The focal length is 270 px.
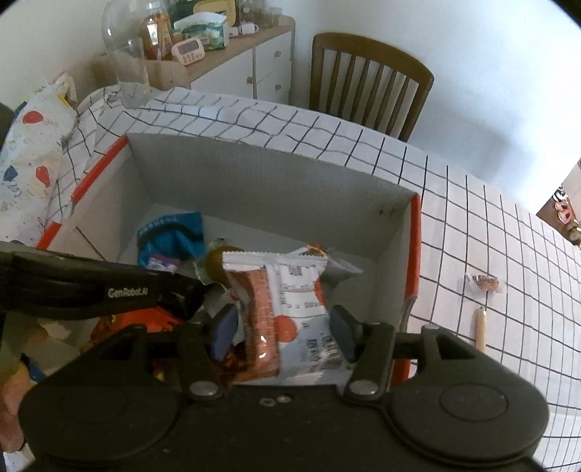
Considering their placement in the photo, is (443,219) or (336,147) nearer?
(443,219)

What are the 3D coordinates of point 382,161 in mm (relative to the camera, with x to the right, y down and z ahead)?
(138, -121, 347)

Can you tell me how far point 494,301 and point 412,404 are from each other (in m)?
0.30

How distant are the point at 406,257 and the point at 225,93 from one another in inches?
24.07

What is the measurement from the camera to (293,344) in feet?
0.40

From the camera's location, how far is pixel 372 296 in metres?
0.24

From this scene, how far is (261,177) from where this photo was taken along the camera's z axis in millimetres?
218

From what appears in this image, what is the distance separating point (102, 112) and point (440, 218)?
1.883 feet

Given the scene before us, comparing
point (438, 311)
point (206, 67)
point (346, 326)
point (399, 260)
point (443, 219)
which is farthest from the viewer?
point (206, 67)

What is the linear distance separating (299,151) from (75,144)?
0.39 meters

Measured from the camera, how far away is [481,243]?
284 millimetres

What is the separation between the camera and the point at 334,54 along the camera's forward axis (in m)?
0.76

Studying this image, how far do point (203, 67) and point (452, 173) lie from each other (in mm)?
528

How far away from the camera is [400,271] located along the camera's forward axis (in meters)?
0.17

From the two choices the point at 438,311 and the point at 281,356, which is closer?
the point at 281,356

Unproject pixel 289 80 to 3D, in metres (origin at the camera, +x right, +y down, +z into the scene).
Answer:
(0.021, -0.635, 0.888)

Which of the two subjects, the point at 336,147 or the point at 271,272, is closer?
the point at 271,272

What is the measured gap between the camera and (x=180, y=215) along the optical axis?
252mm

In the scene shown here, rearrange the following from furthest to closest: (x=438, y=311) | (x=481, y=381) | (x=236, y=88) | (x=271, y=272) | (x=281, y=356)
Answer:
1. (x=236, y=88)
2. (x=438, y=311)
3. (x=271, y=272)
4. (x=281, y=356)
5. (x=481, y=381)

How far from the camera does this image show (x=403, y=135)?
31.66 inches

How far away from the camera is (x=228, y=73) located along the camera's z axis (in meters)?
0.55

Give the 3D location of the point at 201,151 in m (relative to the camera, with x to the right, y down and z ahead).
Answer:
(-0.070, -0.081, 0.212)

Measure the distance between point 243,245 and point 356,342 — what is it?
0.20 metres
